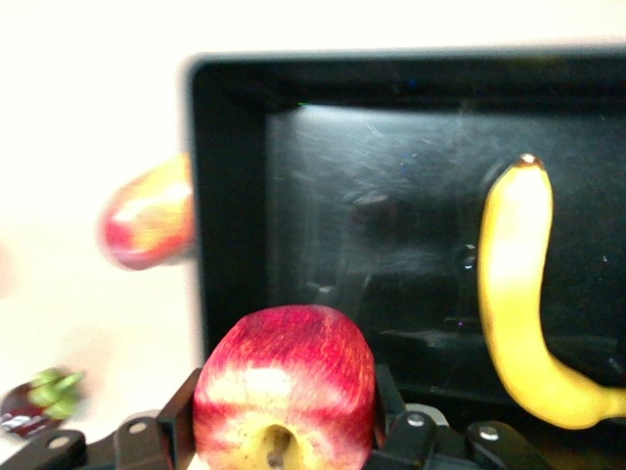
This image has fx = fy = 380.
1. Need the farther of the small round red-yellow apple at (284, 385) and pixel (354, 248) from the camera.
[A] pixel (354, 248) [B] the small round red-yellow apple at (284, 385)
A
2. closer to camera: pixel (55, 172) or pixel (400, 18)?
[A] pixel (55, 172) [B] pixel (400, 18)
B
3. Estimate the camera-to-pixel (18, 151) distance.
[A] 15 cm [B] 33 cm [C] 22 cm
B
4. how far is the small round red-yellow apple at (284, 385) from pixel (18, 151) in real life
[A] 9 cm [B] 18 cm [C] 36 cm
C
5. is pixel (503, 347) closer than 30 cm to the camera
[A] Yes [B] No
A
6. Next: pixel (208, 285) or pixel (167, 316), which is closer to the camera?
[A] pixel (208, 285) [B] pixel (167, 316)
A
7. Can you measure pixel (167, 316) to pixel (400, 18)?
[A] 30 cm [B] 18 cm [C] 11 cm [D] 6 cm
A
